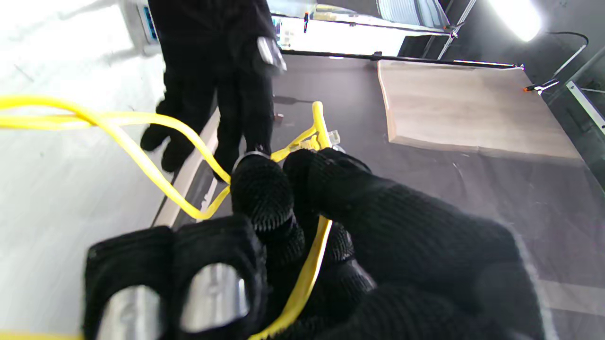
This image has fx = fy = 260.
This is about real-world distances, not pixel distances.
- straight-line distance point (442,99) to point (73,19): 37.9 inches
- distance camera to point (102,178): 14.8 inches
- camera-nearest of point (73,19) and point (442,99): Point (73,19)
- point (463,153) depth estimate: 28.7 inches
- point (5,185)/point (575,249) farther from lens: Point (575,249)
- depth of point (520,36): 83.6 inches
